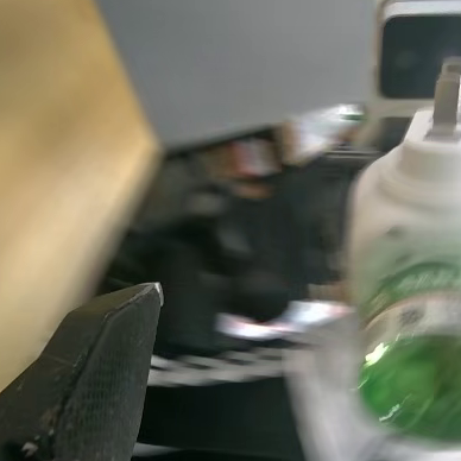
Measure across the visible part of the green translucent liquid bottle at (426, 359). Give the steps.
Actual size ≈ 4.2 cm
Opposite edges: (404, 270), (446, 441)
Size in pixels = sqrt((446 - 404)^2 + (441 - 270)^2) = 176 px
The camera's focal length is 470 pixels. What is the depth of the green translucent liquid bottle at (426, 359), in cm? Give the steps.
Distance = focal length * actual size / size in pixels = 470 * 4.2 / 176 = 11.2 cm
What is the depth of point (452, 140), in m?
0.117
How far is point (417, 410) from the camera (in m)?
0.112
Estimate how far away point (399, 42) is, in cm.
19.4
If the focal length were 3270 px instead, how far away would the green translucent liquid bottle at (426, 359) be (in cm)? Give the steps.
Distance = focal length * actual size / size in pixels = 3270 * 4.2 / 176 = 78.0 cm
